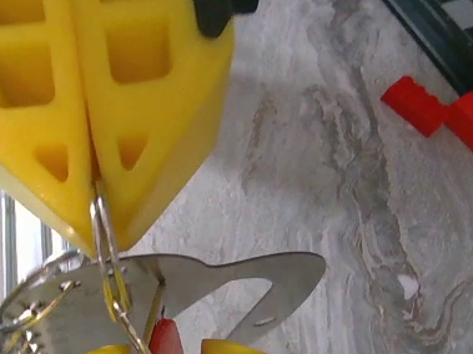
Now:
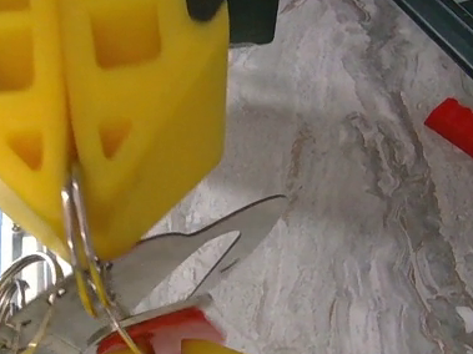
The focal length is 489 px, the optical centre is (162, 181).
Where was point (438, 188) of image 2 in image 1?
[389, 163]
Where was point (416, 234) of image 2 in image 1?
[366, 206]
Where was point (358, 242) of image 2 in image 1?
[312, 212]
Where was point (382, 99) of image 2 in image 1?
[343, 72]
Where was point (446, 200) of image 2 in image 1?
[395, 174]
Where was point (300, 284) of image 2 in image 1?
[255, 251]
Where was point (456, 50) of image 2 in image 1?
[415, 28]
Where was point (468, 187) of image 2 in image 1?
[416, 163]
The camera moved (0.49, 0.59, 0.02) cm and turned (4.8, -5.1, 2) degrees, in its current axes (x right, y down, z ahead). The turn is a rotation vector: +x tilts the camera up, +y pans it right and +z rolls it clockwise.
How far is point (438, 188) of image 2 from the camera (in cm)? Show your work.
In image 1: (389, 163)
Lens distortion: small
With the camera's turn undone = (389, 163) rotated by (-4.8, 5.1, -2) degrees = (444, 195)
Shift in y = 195 − 188 = 7 px, too small to triangulate
Estimated depth ≈ 46.5 cm
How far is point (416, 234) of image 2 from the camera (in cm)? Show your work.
In image 1: (366, 206)
Lens distortion: small
With the camera's turn undone = (366, 206) rotated by (-4.8, 5.1, -2) degrees = (423, 241)
Shift in x = 423 − 416 = 7 px, too small to triangulate
Estimated depth ≈ 43.8 cm
